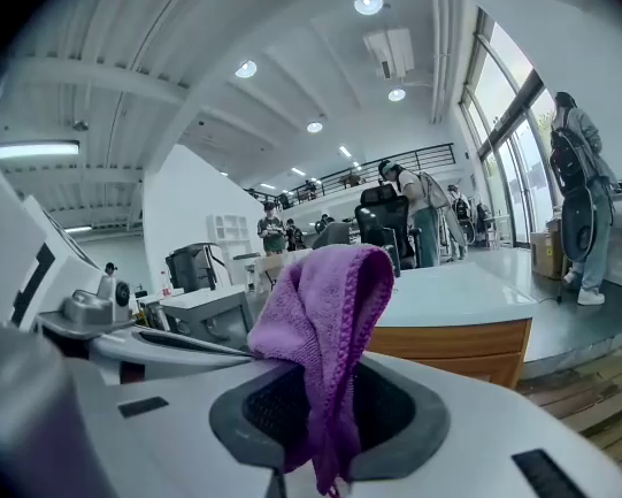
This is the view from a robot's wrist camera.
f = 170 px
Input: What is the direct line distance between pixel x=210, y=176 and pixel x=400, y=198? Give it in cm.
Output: 427
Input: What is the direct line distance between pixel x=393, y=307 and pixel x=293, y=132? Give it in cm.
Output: 694
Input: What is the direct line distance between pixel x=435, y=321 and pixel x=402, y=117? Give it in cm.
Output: 667
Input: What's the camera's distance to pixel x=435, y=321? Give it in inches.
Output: 10
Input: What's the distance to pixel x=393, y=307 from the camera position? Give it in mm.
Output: 324
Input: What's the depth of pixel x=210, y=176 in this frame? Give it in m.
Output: 3.88
